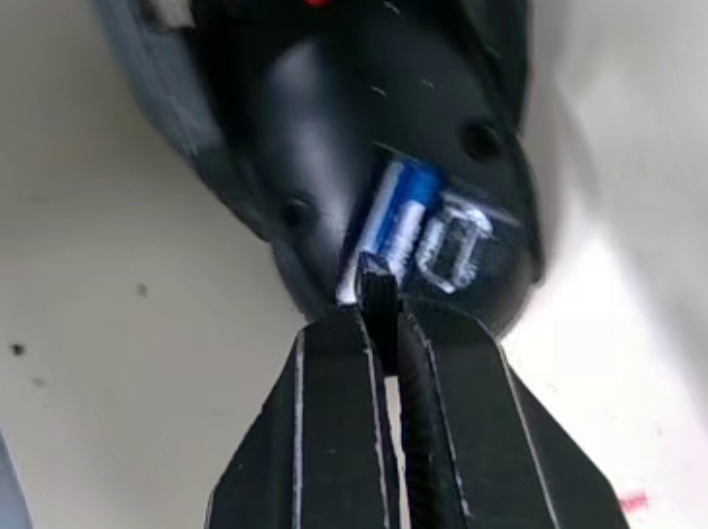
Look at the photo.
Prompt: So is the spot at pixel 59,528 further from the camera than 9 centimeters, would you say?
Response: Yep.

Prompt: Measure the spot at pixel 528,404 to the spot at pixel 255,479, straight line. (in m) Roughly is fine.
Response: That's roughly 0.03 meters.

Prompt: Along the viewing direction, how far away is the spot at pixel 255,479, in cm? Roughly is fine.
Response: Close to 7 centimeters.

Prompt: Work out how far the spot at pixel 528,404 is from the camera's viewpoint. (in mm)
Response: I'd say 73 millimeters.

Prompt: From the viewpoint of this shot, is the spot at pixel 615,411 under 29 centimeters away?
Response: Yep.

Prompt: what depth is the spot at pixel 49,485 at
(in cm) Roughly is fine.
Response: That's 18 centimeters.

